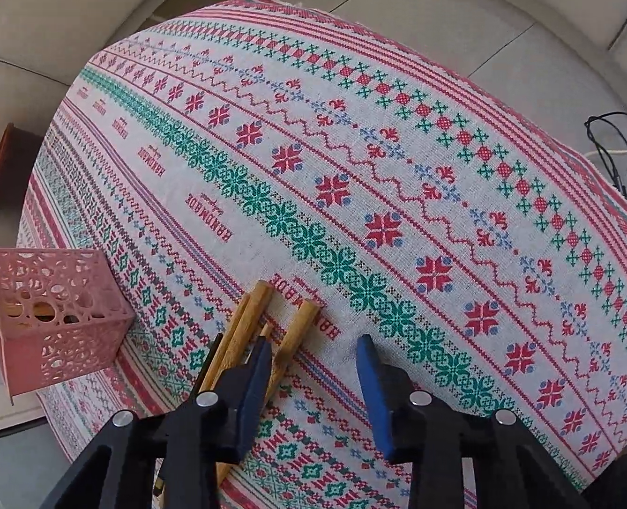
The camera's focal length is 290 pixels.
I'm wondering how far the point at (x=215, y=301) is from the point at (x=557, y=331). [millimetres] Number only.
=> 167
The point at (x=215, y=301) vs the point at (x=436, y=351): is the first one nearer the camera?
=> no
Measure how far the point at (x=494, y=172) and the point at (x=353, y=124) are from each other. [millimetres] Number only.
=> 67
